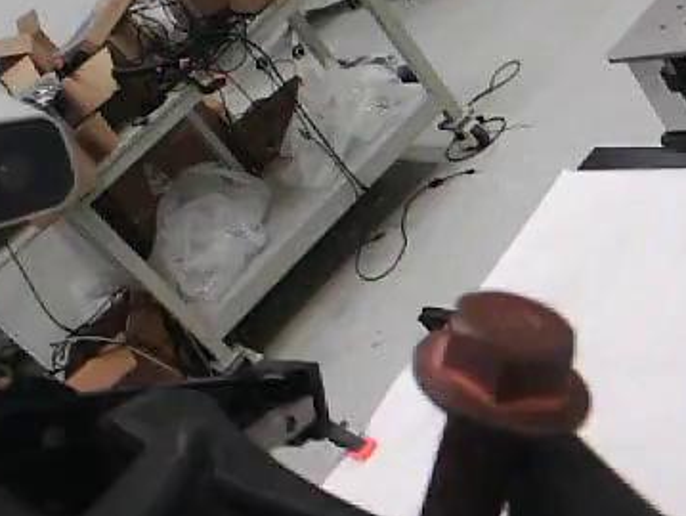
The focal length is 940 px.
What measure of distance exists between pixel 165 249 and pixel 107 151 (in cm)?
35.5

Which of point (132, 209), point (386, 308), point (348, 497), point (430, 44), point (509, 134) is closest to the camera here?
point (348, 497)

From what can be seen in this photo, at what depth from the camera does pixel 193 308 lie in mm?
2077

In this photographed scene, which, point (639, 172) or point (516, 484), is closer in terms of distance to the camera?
point (516, 484)

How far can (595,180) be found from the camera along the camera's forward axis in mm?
715

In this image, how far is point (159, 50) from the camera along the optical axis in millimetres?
2091

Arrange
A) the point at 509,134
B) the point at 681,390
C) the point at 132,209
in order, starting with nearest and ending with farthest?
the point at 681,390 → the point at 509,134 → the point at 132,209

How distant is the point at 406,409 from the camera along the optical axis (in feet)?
2.19

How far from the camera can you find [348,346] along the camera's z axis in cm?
187.5

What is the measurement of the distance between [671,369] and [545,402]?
469 millimetres

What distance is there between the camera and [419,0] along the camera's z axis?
3.21m

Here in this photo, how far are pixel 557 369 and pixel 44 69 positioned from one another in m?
2.12

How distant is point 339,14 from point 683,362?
8.879 feet

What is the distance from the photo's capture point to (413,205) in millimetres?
2141

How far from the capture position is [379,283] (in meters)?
1.98

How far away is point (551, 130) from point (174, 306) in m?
0.89

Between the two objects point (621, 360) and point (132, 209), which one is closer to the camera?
point (621, 360)

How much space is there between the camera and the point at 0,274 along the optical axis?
7.518ft

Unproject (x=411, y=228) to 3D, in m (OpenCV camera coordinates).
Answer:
(0.153, -0.066, 2.069)

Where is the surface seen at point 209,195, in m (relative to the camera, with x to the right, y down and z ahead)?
(-0.321, -0.149, 2.247)

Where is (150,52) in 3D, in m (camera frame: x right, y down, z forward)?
(-0.430, -0.458, 2.089)

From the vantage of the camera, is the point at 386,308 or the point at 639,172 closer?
the point at 639,172

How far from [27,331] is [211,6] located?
0.93m
